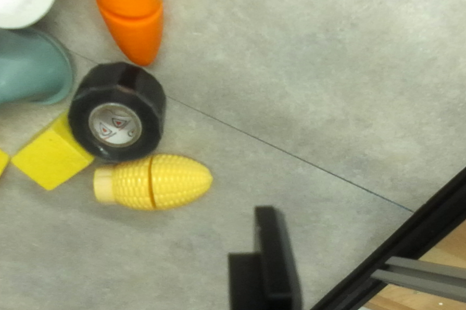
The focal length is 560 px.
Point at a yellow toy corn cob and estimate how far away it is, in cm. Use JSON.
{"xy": [153, 180], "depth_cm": 36.7}
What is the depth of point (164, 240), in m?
0.452
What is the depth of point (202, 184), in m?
0.376
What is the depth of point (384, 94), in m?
0.353
